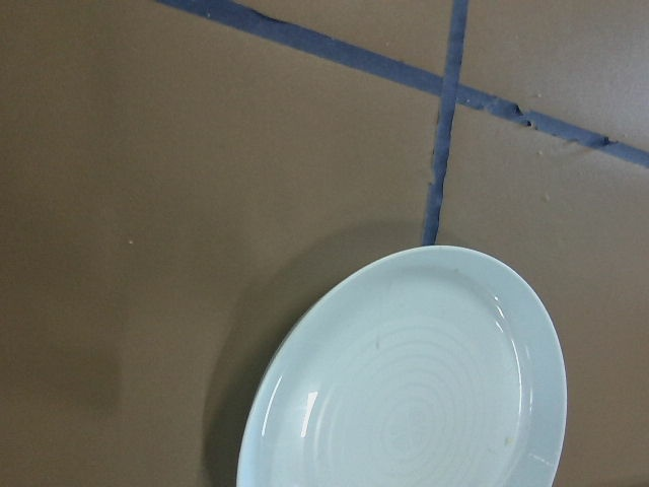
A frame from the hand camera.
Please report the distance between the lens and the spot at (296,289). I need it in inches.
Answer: 8.1 in
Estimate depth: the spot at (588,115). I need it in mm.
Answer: 283 mm
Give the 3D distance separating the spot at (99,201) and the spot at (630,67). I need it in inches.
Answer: 12.5 in
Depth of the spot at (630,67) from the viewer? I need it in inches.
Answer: 11.7 in
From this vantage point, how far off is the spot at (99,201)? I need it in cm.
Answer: 17.0 cm
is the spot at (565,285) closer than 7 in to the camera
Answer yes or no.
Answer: no
